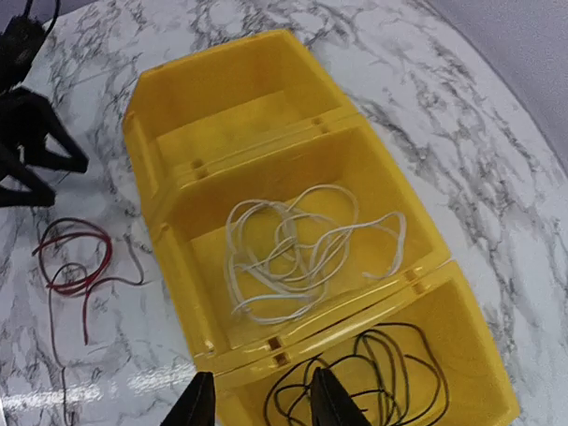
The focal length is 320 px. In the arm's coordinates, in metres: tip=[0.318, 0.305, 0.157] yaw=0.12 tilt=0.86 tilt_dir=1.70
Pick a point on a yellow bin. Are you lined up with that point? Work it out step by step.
Yellow bin: pixel (240, 121)
Where the gripper would land if it went straight down: (265, 373)
Offset right in the picture ≈ -0.021 m
Offset up in the picture ≈ 0.227 m
Picture right, in the arm's axes = (cos(yaw), sin(yaw)) = (cos(0.12), sin(0.12)) = (0.993, 0.120)
Picture up, in the arm's axes = (-sin(yaw), cos(yaw)) = (-0.120, 0.993)
Move = offset right × picture right + offset up × picture up = -0.021 × (0.993, 0.120) + 0.227 × (-0.120, 0.993) = (-0.048, 0.223) m
Goal = tip + move = (0.318, 0.305) + (-0.048, 0.223) = (0.270, 0.528) m
Length of the move = √((-0.048)² + 0.223²) = 0.228 m
Lined up (within 0.02 m)? 0.228 ≥ 0.02, so no
